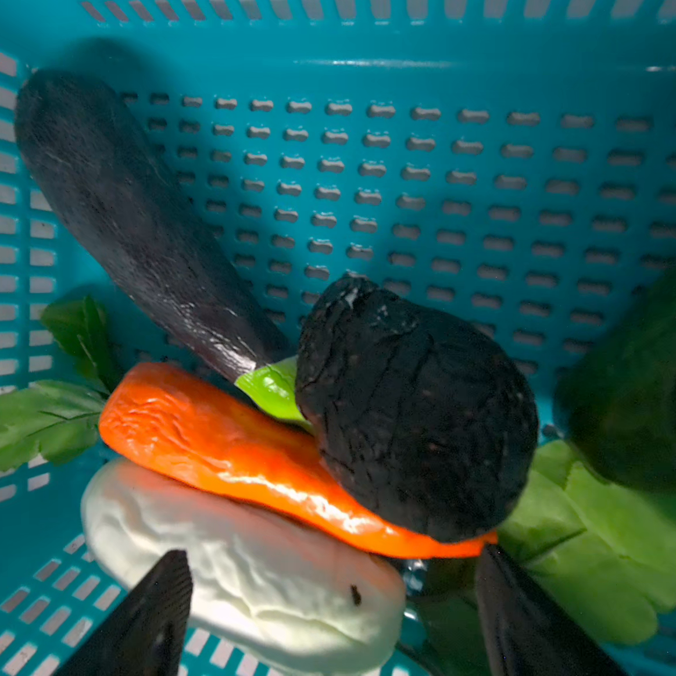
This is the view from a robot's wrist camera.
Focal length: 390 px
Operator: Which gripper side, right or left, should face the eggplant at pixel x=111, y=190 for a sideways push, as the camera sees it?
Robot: left
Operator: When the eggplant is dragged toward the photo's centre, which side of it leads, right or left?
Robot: right
